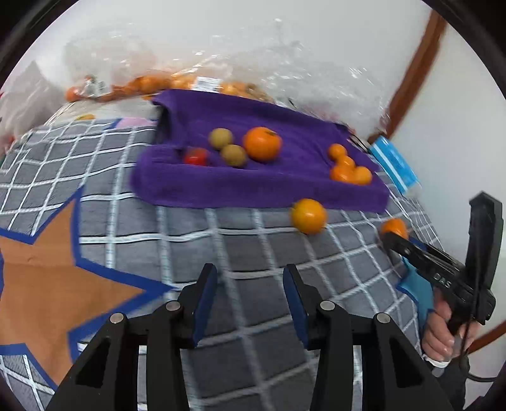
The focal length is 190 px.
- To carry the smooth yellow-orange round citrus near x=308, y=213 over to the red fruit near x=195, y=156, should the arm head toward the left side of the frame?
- yes
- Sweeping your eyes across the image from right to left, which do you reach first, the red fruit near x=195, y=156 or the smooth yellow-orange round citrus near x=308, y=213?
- the smooth yellow-orange round citrus
